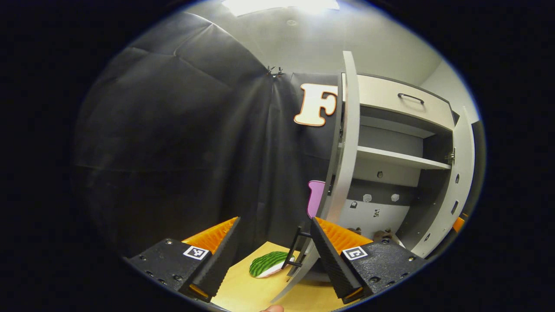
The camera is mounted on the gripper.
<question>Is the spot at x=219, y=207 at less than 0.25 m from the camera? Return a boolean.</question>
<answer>False</answer>
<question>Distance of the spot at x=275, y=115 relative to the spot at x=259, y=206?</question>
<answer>0.69 m or so.</answer>
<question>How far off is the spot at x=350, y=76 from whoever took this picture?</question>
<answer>Close to 0.13 m.</answer>
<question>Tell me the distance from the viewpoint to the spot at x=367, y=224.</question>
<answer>Around 0.52 m.</answer>
